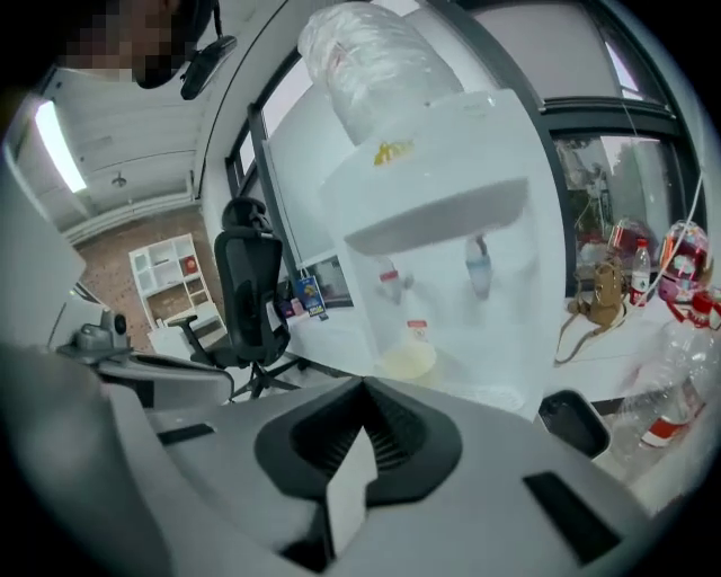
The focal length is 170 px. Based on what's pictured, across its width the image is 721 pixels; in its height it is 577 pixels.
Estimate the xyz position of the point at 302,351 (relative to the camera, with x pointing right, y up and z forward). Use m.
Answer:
(-0.460, -0.444, 1.204)

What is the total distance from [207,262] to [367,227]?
3.243 m

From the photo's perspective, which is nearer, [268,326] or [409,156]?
[409,156]

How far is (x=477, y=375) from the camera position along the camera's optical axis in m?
0.239

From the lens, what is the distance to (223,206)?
160.9 cm

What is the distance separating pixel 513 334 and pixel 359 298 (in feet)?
0.791

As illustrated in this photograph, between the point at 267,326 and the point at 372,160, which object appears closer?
the point at 372,160

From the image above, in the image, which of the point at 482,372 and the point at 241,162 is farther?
the point at 241,162

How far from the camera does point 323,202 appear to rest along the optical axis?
0.858ft

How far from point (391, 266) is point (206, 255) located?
3310mm

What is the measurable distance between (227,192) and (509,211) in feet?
8.761

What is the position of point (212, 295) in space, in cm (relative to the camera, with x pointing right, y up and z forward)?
(-246.9, -6.0, 224.2)

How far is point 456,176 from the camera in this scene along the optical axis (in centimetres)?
14.3

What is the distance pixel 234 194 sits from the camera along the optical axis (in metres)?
1.685

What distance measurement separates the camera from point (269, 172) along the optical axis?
1.204m

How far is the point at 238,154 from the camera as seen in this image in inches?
58.31

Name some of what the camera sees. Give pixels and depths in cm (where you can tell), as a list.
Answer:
- dispenser (463, 248)
- yellowish cup (409, 362): 24.0 cm

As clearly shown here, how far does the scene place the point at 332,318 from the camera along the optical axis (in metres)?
1.055
